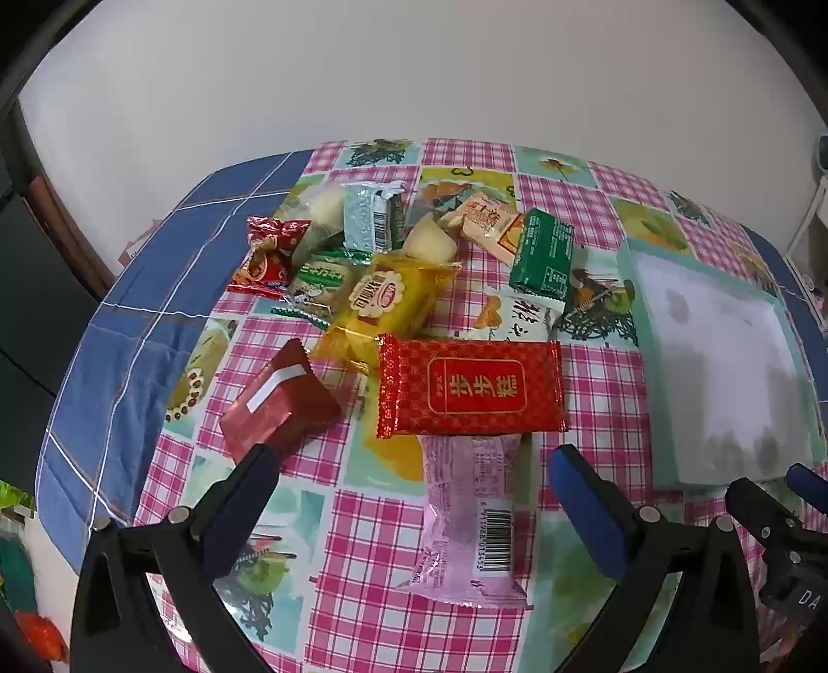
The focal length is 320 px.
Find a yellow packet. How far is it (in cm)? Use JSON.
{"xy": [395, 297], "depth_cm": 20.5}
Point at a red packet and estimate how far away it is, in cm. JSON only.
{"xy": [285, 400], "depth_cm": 17.3}
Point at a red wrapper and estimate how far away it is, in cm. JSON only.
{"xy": [441, 386], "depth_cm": 17.8}
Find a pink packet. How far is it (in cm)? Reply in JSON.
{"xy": [464, 564], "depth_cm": 12.3}
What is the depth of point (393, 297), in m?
0.20
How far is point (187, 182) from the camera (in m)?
0.51
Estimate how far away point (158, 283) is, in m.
0.31
